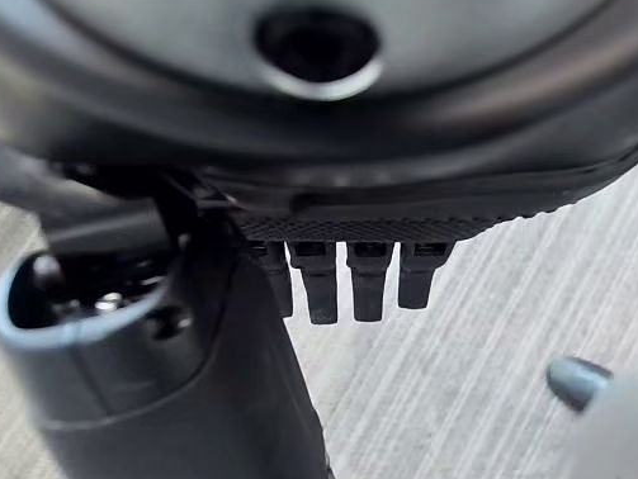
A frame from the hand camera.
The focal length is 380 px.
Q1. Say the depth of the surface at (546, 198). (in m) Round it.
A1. Close to 0.07 metres.

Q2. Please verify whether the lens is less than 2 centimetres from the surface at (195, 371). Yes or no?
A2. no

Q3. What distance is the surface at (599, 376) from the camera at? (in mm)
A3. Roughly 478 millimetres from the viewpoint.

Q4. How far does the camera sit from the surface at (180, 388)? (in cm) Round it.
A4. 5 centimetres from the camera.

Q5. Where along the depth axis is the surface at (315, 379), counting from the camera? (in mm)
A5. 602 millimetres or so.

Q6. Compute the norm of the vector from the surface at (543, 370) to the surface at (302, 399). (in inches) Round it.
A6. Somewhere around 23 inches.

